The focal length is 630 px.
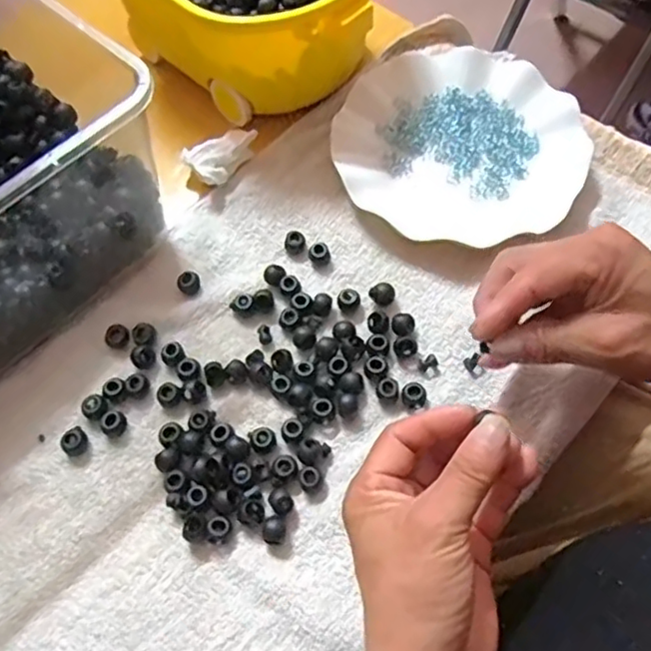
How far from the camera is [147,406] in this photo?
0.40 metres

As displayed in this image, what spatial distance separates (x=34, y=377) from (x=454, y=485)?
10.94 inches

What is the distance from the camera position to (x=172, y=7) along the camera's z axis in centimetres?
43.6

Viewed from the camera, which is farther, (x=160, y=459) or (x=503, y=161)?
(x=503, y=161)

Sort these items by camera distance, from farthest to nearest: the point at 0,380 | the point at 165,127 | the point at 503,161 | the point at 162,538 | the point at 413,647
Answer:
1. the point at 165,127
2. the point at 503,161
3. the point at 0,380
4. the point at 162,538
5. the point at 413,647

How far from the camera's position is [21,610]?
1.144 feet

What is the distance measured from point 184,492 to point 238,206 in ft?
0.70

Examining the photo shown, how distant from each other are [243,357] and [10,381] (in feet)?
0.49

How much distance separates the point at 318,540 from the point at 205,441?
88mm

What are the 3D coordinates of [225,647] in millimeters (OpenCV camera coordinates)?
(-54, 172, 337)

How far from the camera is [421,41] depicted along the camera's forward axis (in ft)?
1.78

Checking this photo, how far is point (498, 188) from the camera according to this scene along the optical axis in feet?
1.52

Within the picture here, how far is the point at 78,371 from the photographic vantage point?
412 mm

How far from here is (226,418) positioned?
0.40 m

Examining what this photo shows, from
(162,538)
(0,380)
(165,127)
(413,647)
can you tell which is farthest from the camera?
(165,127)

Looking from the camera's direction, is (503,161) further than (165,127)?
No

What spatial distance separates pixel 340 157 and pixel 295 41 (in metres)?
0.09

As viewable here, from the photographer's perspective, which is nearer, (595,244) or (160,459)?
(595,244)

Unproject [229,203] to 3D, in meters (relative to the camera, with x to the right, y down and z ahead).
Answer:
(-0.072, -0.091, 0.470)

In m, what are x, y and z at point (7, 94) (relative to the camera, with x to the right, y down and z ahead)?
(-0.226, -0.164, 0.448)

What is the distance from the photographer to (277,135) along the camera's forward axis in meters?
0.51

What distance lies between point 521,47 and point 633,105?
0.36m

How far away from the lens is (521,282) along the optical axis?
33.0 centimetres
